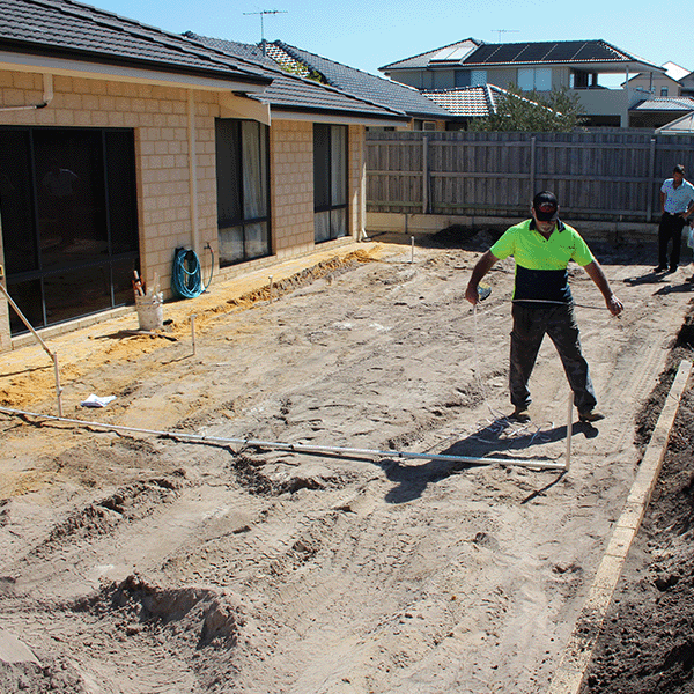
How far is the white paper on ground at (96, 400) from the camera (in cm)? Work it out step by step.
Opposite edges: (80, 405), (116, 397)
True size: about 35.2 cm
Apparent size = sqrt((116 - 80)^2 + (405 - 397)^2) = 37 px
Focal length: about 810 px
Depth = focal length * true size / apparent size = 810 * 35.2 / 37 = 770.6 cm
